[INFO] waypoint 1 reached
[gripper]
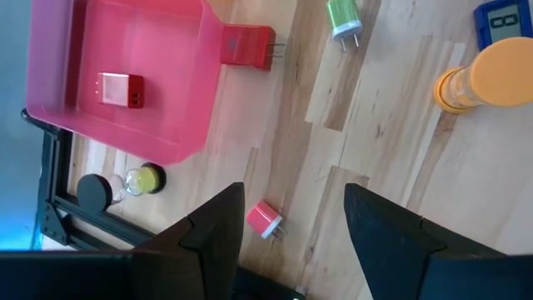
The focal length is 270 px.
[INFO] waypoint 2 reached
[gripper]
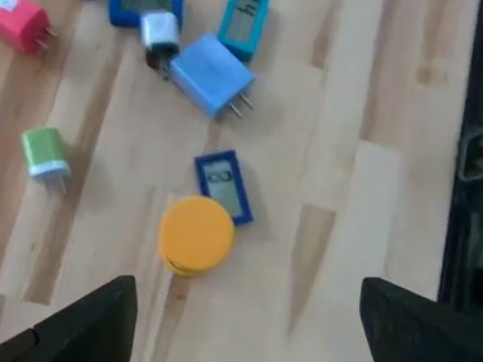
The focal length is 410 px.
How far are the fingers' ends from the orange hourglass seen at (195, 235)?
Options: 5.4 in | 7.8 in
5.4 in
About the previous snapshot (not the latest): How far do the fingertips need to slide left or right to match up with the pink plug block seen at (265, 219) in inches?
Left: 0.5 in
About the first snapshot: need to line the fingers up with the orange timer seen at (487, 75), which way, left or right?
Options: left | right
right
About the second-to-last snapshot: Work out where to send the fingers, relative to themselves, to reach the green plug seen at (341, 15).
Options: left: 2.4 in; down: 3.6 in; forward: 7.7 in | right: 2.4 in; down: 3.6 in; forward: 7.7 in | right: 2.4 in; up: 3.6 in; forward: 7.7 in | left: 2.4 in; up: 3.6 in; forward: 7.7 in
right: 2.4 in; up: 3.6 in; forward: 7.7 in
